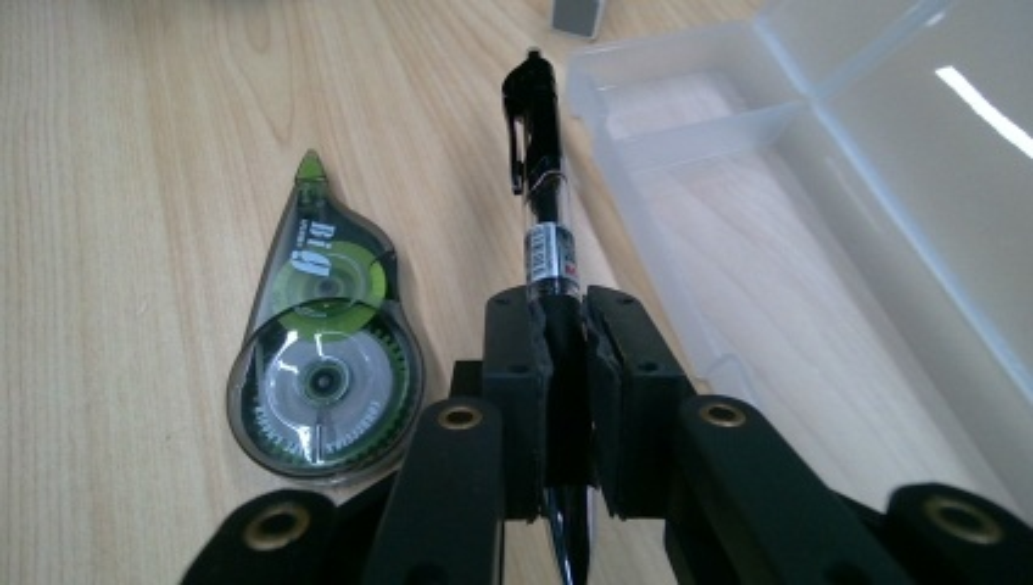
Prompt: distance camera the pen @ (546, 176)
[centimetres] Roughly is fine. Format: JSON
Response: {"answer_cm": 13}

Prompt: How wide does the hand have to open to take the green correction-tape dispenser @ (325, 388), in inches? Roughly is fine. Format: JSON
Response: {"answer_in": 2}

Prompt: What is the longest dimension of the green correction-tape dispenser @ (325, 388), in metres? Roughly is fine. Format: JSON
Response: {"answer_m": 0.07}

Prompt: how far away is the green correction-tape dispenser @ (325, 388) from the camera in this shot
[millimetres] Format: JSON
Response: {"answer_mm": 133}

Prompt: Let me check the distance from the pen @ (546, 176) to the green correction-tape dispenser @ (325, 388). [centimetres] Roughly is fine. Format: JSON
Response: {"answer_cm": 8}

